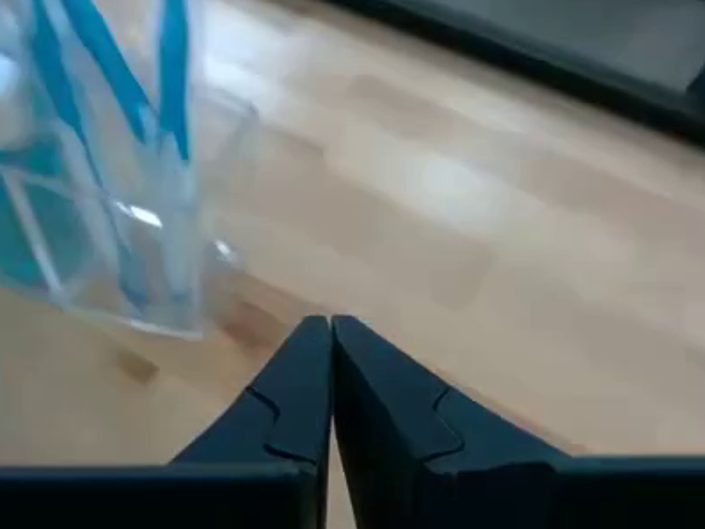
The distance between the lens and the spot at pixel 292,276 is 10.1 inches.
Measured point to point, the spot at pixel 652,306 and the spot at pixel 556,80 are 6.2 inches apart.
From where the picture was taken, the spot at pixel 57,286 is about 9.1 inches away.
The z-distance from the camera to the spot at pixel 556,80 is 14.4 inches.
